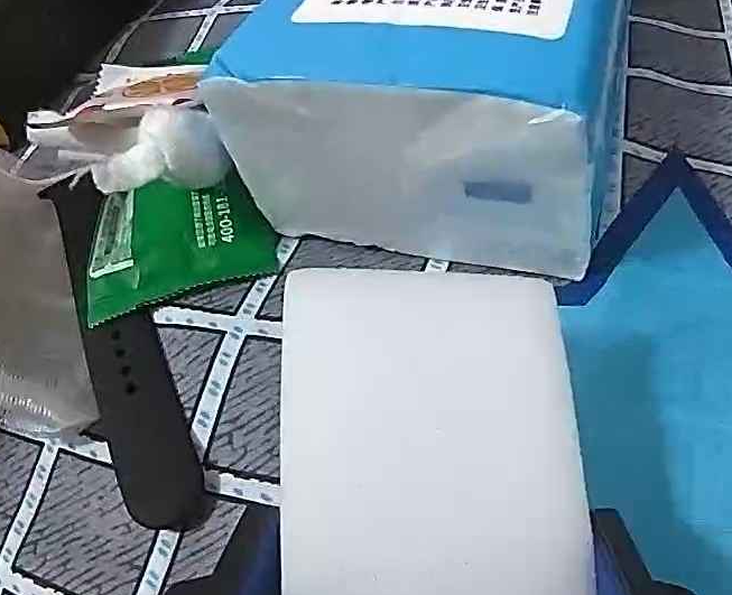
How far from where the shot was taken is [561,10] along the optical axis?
0.139 meters

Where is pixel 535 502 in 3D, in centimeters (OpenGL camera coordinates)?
(2.6, -3.2, -10.3)

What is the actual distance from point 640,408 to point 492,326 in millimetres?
45

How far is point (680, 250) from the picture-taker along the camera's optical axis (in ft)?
0.530

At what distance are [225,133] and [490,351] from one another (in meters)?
0.089

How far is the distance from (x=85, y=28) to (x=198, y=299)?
17.2 cm

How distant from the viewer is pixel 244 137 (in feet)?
0.533

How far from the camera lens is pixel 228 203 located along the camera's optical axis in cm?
19.3

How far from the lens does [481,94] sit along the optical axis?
0.129m

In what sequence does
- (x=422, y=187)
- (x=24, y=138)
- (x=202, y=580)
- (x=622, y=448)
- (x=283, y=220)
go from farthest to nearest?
(x=24, y=138), (x=283, y=220), (x=422, y=187), (x=622, y=448), (x=202, y=580)

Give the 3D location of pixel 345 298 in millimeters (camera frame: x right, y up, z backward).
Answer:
(-4, 0, -122)

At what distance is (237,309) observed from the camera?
0.574 feet

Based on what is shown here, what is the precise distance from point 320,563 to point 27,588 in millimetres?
90

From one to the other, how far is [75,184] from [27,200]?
0.019 metres

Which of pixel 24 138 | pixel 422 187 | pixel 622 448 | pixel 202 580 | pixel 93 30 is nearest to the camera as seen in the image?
pixel 202 580

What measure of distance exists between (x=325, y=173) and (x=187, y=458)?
74 mm

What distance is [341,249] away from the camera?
0.184m

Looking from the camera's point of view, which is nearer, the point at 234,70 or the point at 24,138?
the point at 234,70

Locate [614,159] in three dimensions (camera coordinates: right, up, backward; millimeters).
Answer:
(69, 40, -184)

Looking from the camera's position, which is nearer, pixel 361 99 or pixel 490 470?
pixel 490 470

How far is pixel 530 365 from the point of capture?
4.52 inches

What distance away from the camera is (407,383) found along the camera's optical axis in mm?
112

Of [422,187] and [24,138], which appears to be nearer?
[422,187]
